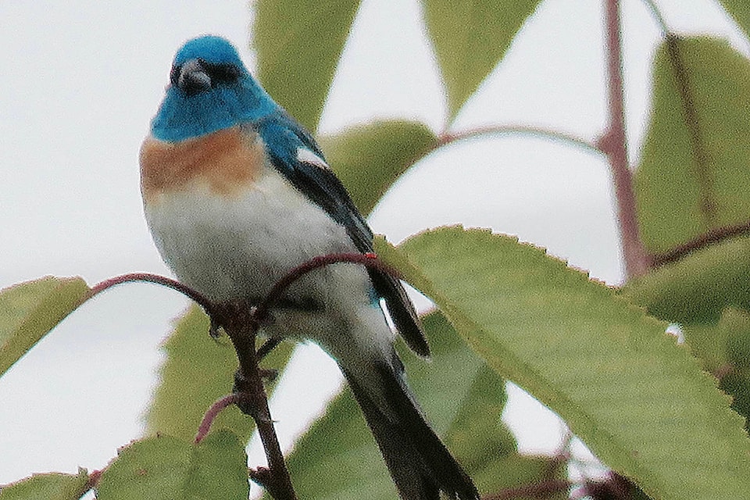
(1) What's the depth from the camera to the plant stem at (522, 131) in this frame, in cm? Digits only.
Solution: 44.3
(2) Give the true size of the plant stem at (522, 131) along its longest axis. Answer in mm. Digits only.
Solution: 43
